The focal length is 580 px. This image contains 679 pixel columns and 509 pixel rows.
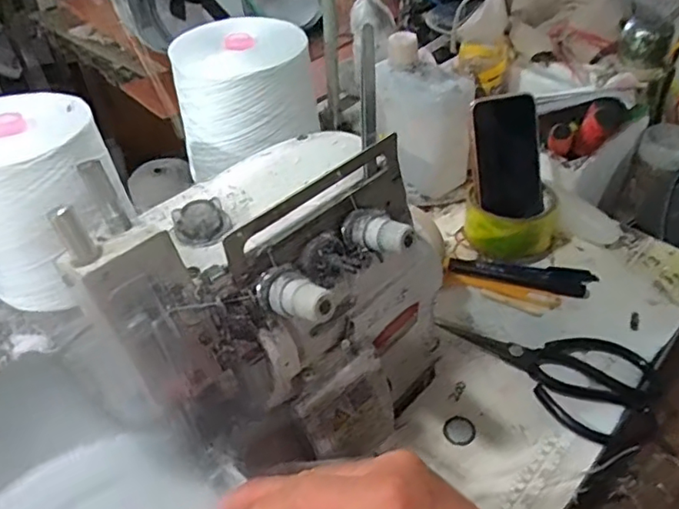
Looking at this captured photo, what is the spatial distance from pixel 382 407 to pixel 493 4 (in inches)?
25.00

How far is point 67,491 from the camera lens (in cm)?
33.1

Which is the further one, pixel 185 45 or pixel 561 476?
pixel 185 45

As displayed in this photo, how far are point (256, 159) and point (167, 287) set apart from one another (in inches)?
5.24

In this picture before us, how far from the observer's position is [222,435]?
0.340 metres

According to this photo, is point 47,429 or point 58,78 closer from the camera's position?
point 47,429

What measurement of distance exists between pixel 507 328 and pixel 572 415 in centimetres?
10.0

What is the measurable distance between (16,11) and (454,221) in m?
1.519

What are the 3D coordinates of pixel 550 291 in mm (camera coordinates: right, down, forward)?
(206, 36, 554)

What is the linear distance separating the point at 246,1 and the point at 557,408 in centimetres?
99.7

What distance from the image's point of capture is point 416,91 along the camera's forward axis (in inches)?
23.31

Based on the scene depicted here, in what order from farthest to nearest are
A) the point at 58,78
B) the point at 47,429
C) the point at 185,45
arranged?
1. the point at 58,78
2. the point at 185,45
3. the point at 47,429

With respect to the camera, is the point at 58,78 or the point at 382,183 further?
the point at 58,78

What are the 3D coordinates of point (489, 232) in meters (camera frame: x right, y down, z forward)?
(0.150, -0.022, 0.574)

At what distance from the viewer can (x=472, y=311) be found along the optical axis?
1.776 feet

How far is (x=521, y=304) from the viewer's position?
54.6 cm

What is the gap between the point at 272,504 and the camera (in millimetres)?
280

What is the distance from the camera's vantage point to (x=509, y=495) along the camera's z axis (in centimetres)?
42.2

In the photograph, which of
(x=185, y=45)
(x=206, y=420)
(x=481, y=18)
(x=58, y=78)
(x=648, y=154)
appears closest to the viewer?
(x=206, y=420)

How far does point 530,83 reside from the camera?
774 millimetres

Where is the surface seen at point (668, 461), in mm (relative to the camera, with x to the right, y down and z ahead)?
(278, 175, 477)

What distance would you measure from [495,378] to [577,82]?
0.467m

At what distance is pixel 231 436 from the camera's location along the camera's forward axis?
342mm
